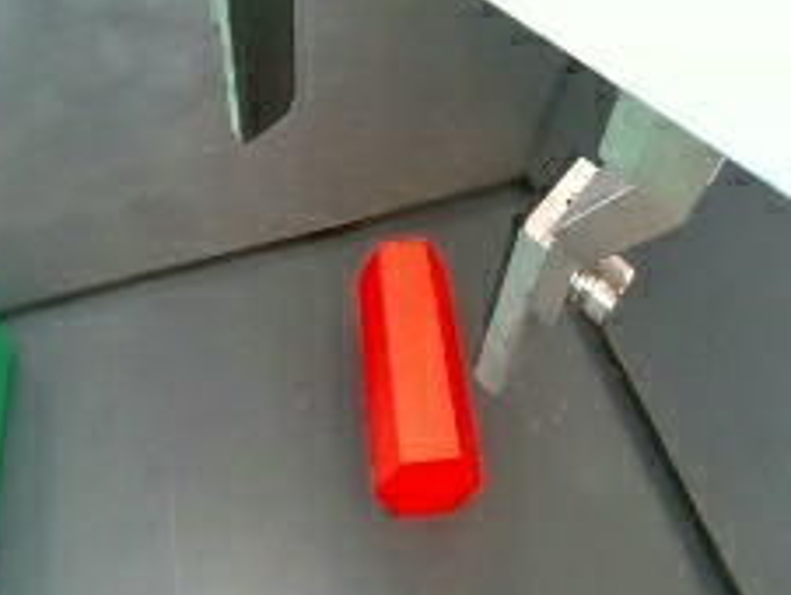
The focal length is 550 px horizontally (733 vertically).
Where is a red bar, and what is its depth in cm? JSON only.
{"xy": [421, 439], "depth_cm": 24.4}
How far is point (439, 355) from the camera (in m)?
0.264
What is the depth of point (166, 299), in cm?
34.7
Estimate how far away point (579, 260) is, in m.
0.104
